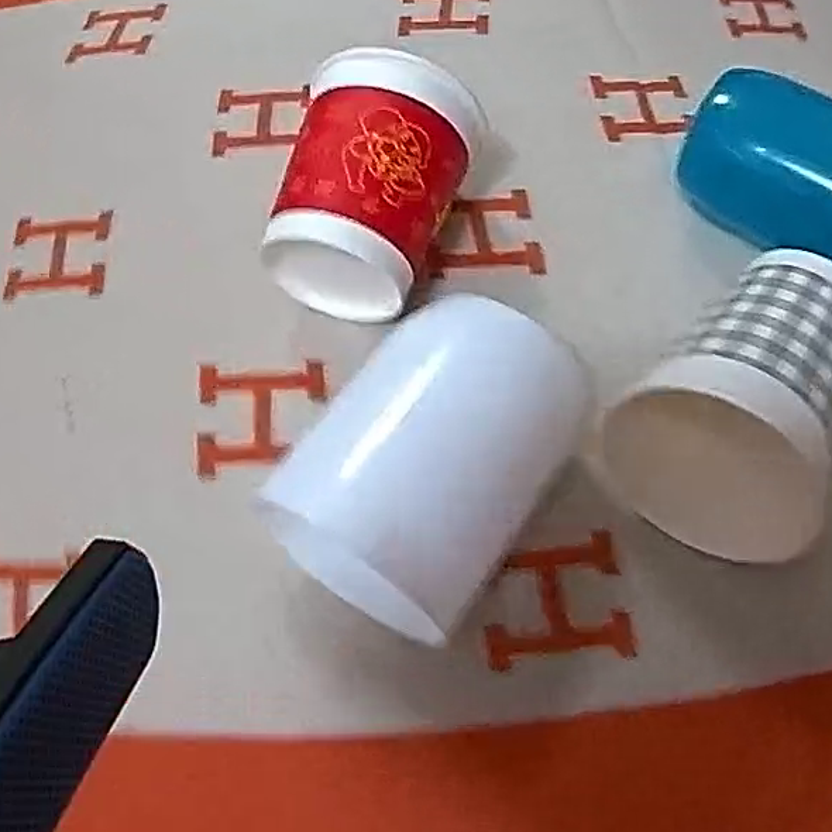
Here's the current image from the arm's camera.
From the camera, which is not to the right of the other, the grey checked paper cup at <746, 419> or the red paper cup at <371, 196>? the red paper cup
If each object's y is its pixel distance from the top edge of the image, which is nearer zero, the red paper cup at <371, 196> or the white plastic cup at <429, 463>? the red paper cup
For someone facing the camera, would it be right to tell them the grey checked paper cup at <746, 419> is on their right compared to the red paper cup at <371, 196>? no
